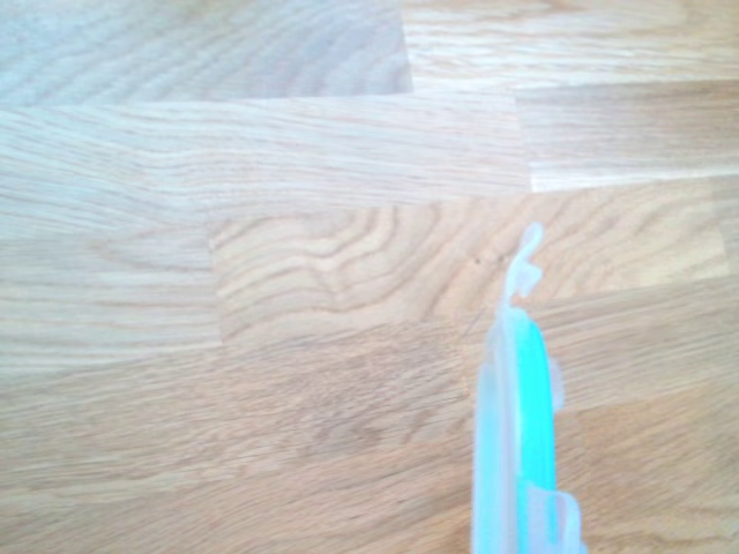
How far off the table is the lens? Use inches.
about 11.0 inches
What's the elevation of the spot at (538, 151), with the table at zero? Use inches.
about 0.0 inches
